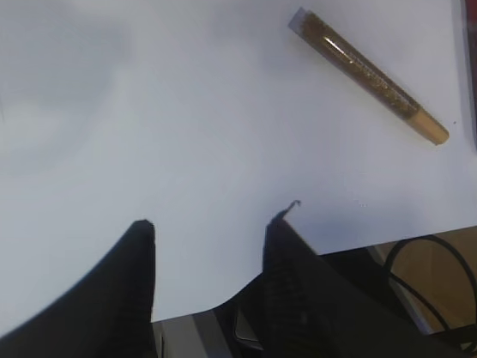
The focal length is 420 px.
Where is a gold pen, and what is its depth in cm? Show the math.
Position in the image: (367, 75)
Edge pixels: (294, 14), (446, 141)
Span in the image = sqrt((446 - 294)^2 + (141 - 14)^2) = 198 px
True span: about 13.6 cm
Depth = focal length * true span / span in the image = 420 * 13.6 / 198 = 28.8 cm
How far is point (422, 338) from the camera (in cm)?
6.6
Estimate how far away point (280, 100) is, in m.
0.270
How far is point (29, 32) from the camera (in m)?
0.232
